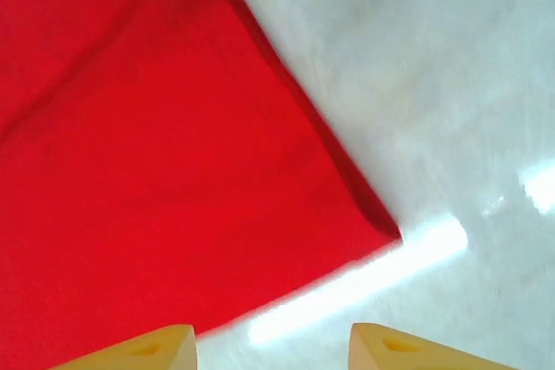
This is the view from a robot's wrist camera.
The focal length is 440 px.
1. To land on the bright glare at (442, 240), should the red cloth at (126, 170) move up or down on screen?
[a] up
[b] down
b
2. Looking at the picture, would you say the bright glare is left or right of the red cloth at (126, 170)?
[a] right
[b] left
a
